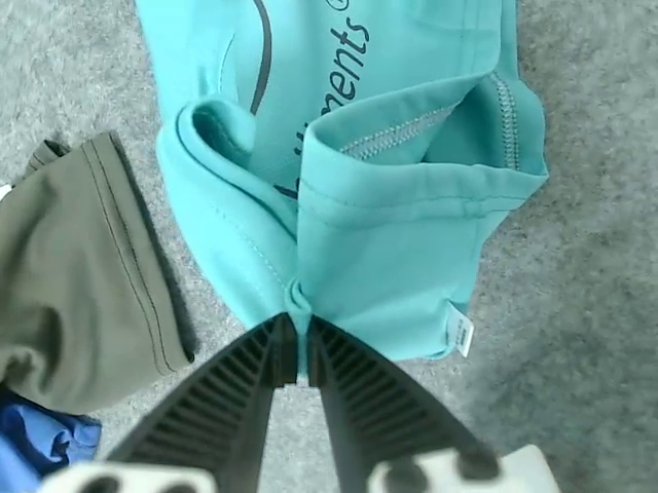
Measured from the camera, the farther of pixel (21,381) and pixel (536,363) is pixel (21,381).
